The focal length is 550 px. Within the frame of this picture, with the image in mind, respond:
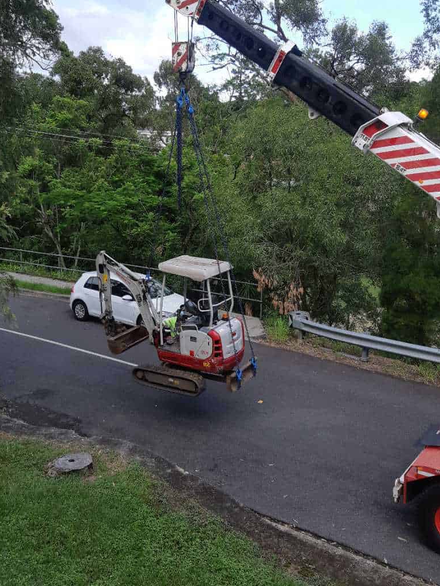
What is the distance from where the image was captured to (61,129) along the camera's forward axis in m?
21.4

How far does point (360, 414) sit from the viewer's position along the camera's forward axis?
10231 millimetres

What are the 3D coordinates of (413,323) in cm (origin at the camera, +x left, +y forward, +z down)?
(-452, 1294, 71)

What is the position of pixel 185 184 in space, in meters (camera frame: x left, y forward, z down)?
(1.13, 18.07, -3.61)

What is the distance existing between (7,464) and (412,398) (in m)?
7.55

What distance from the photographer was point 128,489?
7.31m

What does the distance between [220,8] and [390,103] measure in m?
14.8

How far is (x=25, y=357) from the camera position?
12955 millimetres

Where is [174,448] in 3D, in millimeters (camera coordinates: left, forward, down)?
(750, 9031, 2546)

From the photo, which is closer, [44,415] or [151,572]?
[151,572]

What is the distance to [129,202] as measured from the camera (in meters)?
18.5

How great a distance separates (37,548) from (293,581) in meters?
2.78

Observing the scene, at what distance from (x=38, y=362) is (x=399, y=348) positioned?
812 centimetres

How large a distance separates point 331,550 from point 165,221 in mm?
14109

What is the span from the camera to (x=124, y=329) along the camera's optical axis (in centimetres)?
1057

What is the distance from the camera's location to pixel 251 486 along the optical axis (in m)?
7.90

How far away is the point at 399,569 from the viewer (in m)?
6.34

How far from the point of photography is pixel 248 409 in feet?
34.3

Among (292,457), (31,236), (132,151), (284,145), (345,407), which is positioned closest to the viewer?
(292,457)

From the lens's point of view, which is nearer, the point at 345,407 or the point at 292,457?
the point at 292,457

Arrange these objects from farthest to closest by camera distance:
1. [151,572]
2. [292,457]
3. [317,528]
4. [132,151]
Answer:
1. [132,151]
2. [292,457]
3. [317,528]
4. [151,572]

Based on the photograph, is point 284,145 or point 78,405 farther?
point 284,145

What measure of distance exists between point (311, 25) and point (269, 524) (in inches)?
988
